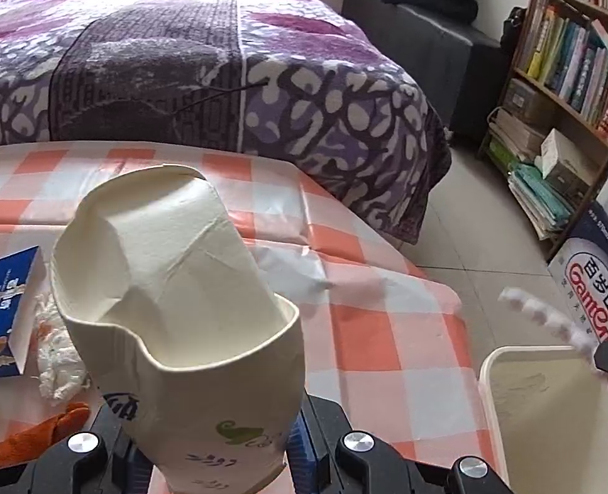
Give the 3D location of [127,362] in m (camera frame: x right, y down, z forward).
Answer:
(-0.030, 0.020, 0.059)

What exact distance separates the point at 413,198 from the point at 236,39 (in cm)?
35.9

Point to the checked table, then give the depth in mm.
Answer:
(361,362), 279 mm

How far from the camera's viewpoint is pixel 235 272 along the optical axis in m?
0.07

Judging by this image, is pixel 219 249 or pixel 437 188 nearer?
pixel 219 249

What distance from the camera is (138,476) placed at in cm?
6.8

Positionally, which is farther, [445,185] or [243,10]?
[445,185]

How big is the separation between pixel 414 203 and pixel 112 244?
1.811 feet

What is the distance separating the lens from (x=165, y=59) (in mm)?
440

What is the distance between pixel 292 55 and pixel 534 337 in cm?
71.3

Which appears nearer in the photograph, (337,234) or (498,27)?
(337,234)

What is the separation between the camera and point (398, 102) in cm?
50.9

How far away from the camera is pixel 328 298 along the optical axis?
1.012ft

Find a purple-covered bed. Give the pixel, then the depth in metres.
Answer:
(116, 66), 0.423 metres

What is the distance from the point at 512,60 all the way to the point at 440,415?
118.7 cm

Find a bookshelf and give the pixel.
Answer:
(600, 16)

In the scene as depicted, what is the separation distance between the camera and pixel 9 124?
405mm

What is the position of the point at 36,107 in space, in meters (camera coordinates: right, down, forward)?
(-0.346, -0.199, 0.406)

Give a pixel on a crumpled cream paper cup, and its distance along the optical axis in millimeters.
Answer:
(179, 337), 62 millimeters

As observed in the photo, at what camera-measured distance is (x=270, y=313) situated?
0.232ft

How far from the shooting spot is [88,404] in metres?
0.21
